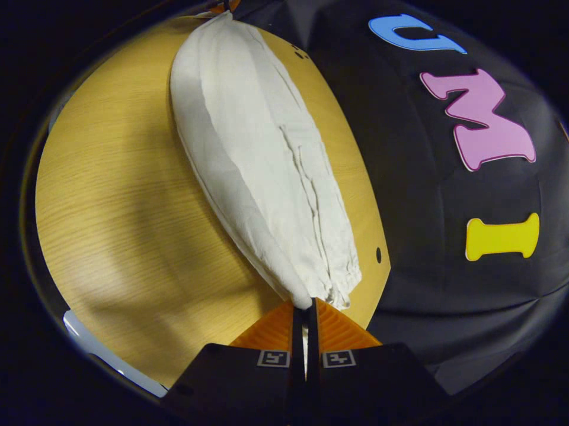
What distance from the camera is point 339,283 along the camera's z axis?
0.294 metres

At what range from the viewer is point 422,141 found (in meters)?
0.423

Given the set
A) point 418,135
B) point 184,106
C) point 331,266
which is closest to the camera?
point 184,106

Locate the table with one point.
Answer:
(118,195)

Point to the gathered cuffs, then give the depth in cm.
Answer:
(341, 284), 29.5 cm

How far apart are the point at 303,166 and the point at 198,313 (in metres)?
0.270

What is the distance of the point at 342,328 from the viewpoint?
90mm

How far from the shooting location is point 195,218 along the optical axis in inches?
6.21

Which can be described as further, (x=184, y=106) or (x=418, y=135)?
(x=418, y=135)

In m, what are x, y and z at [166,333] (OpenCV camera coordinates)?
(-0.104, 0.112, 0.105)

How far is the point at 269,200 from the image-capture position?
0.229 metres

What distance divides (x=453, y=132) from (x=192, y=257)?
66.4 centimetres

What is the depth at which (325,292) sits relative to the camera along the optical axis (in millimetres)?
263

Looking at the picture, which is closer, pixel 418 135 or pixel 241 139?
pixel 241 139

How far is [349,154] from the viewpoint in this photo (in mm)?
503

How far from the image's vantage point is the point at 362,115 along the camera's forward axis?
538 millimetres

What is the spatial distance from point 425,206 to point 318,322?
1.940 feet

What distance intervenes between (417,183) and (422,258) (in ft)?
1.047

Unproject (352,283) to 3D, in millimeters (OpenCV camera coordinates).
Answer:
(127, 153, 321)
